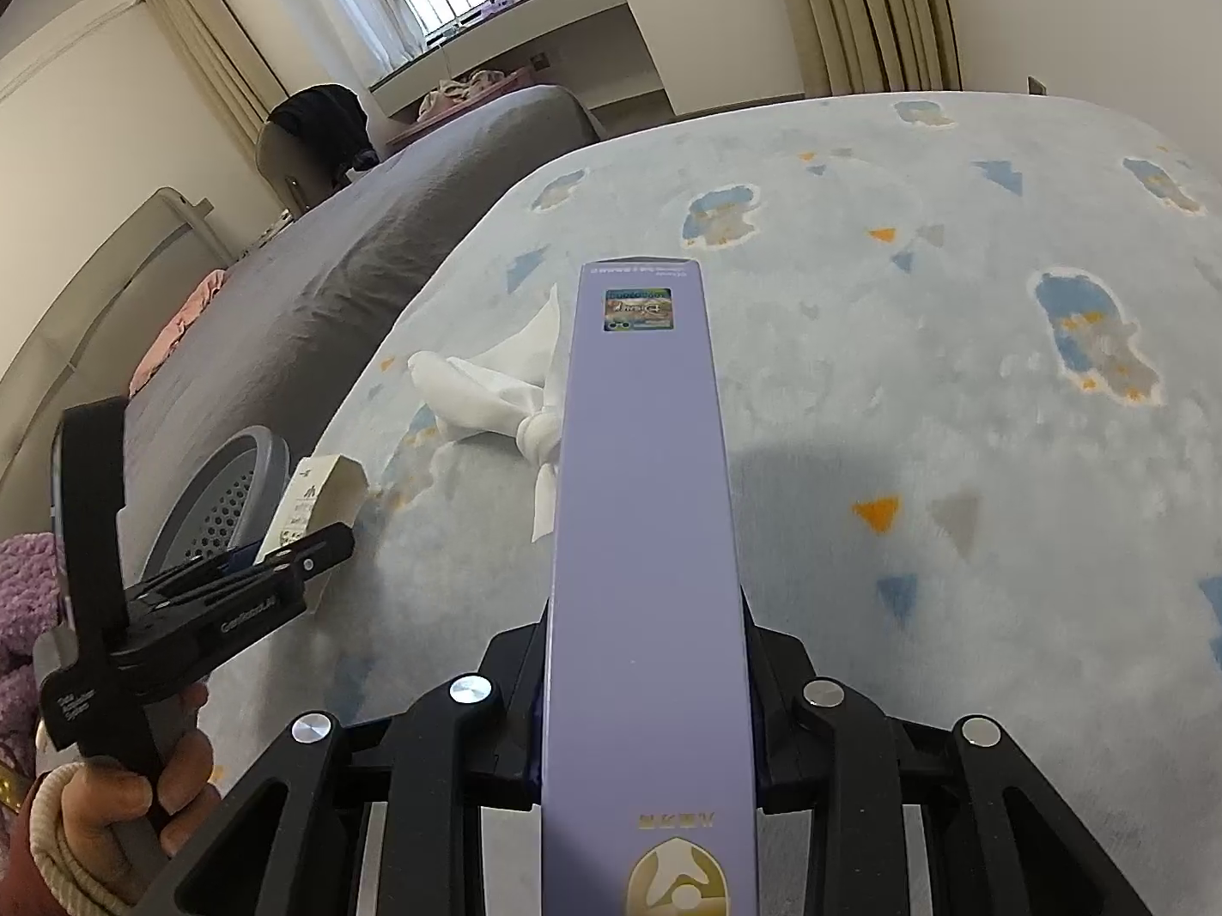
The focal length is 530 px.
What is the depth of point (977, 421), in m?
0.17
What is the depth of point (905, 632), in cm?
13.7
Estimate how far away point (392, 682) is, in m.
0.19
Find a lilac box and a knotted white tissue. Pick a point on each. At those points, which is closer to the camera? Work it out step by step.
Lilac box: at (649, 821), depth ≈ 6.4 cm
Knotted white tissue: at (506, 391), depth ≈ 21.6 cm
Depths: 6.4 < 21.6
Answer: lilac box
